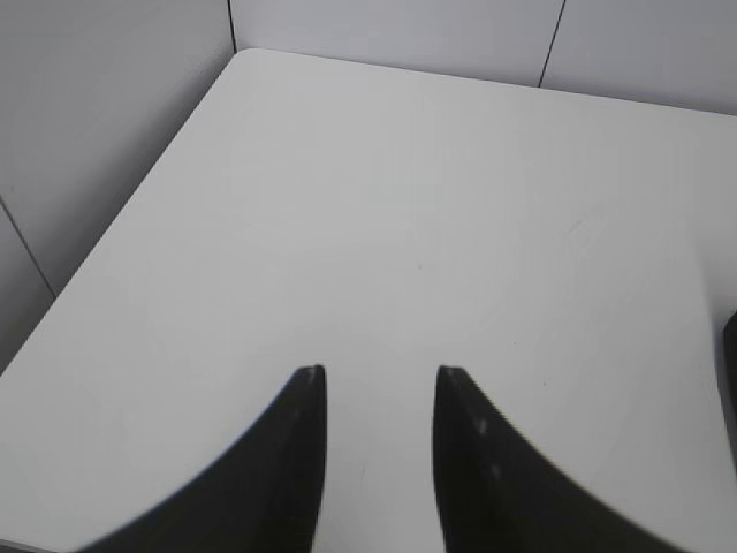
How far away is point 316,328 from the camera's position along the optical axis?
409mm

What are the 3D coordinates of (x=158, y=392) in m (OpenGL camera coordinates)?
(-0.136, -0.087, -0.368)

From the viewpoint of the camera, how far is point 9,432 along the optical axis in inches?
13.55

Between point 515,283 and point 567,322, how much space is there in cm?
4.9

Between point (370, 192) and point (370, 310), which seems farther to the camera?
point (370, 192)

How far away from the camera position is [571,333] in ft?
1.36

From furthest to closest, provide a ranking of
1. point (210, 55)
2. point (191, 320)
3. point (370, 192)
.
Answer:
point (210, 55) → point (370, 192) → point (191, 320)

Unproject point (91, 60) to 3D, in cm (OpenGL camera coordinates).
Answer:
(-23.1, 16.5, -47.7)

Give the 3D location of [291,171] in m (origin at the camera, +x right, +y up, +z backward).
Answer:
(-0.074, 0.083, -0.543)

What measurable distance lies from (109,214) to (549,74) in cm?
51.7

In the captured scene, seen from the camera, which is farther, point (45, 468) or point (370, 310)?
point (370, 310)

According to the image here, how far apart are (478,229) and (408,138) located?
151mm

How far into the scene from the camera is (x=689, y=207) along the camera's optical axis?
0.53m

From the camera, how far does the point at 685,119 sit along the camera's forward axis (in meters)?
0.64

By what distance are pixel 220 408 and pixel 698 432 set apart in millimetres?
302

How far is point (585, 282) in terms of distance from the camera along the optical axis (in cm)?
45.2

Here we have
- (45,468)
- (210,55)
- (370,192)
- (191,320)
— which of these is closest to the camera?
(45,468)

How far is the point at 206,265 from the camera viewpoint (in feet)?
1.48

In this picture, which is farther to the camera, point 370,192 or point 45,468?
point 370,192

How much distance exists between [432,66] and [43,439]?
0.57 m

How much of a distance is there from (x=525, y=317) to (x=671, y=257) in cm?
15.3

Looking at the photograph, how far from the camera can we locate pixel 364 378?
380mm

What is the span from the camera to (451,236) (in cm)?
48.6
